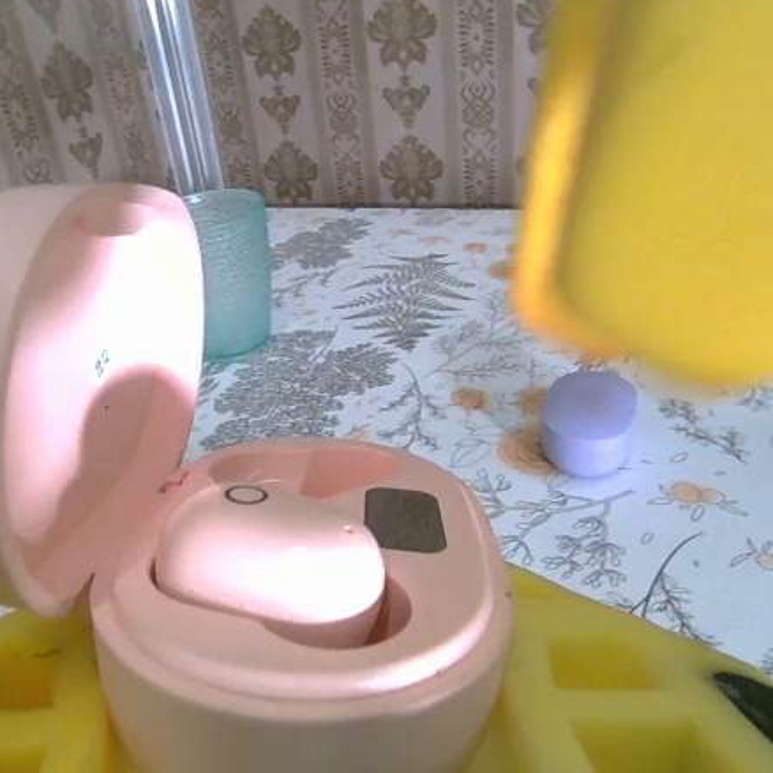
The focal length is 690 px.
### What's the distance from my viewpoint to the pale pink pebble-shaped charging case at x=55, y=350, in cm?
Estimated at 6.8 cm.

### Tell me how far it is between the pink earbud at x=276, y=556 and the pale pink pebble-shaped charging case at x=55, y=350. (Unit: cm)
~3.0 cm

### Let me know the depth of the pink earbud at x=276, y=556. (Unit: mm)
Its depth is about 58 mm.

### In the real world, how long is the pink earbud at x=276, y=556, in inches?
Roughly 0.8 in.

